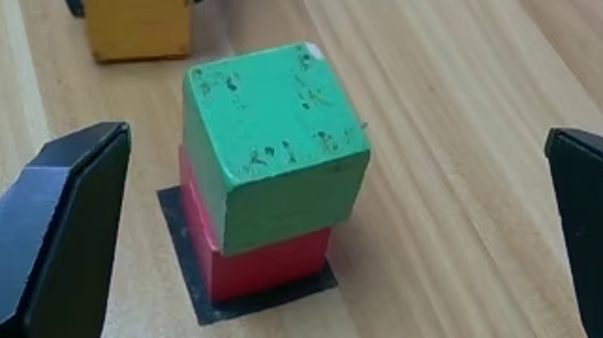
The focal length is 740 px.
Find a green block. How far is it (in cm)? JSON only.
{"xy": [277, 145], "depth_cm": 19.5}
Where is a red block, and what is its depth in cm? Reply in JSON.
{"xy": [277, 265], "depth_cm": 24.0}
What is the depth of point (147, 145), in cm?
28.3
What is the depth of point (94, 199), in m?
0.106
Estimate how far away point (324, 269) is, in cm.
25.9
